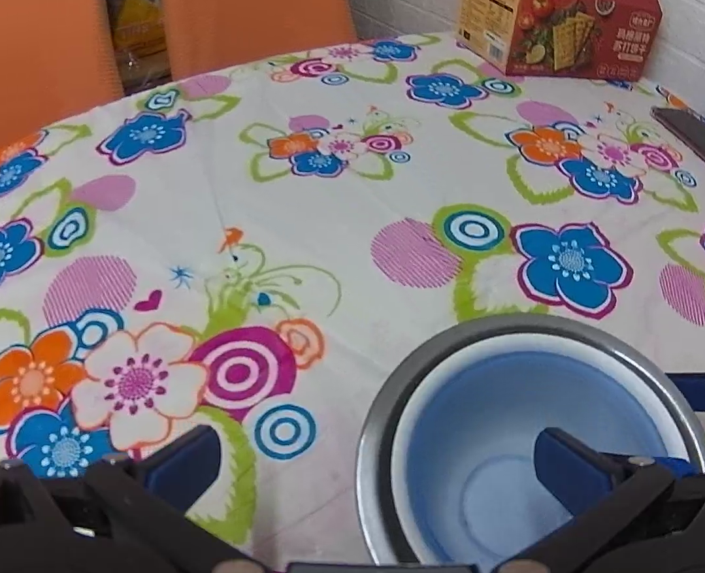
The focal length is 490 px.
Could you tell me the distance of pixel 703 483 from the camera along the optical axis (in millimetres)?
74

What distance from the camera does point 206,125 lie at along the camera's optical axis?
0.385 metres

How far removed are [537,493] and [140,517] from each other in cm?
17.2

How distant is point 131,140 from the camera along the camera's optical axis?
0.368 m

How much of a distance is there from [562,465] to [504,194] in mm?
250

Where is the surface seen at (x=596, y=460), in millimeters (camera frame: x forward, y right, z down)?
(100, 57, 41)

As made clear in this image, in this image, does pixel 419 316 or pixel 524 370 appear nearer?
pixel 524 370

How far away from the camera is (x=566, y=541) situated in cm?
6.3

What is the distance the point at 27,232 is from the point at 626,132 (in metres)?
0.540

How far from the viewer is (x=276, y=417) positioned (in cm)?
21.3

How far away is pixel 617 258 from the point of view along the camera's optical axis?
0.292m

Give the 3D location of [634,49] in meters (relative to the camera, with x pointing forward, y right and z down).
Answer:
(0.490, 0.350, -0.308)

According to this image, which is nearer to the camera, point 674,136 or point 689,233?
point 689,233

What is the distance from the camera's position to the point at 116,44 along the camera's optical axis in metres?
0.973

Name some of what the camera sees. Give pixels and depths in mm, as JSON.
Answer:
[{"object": "wider steel bowl", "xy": [377, 434], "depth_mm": 160}, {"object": "blue bowl", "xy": [504, 440], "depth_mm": 196}, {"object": "desk", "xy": [304, 244], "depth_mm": 289}, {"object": "red cracker box", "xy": [562, 9], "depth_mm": 431}]

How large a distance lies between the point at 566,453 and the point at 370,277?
173 mm

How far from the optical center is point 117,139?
37.4 cm

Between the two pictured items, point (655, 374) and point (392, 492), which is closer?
point (392, 492)
